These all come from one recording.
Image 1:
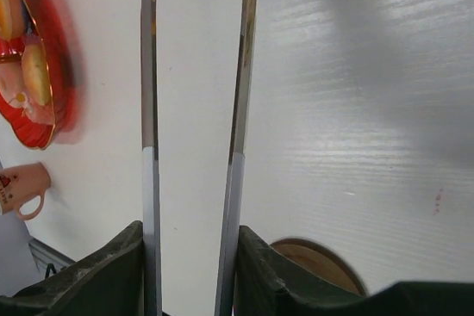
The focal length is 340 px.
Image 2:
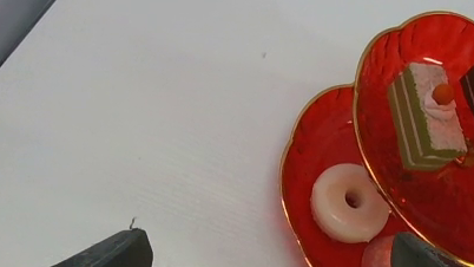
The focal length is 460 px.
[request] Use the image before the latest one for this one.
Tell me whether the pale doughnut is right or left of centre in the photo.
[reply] left
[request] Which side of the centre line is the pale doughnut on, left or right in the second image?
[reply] right
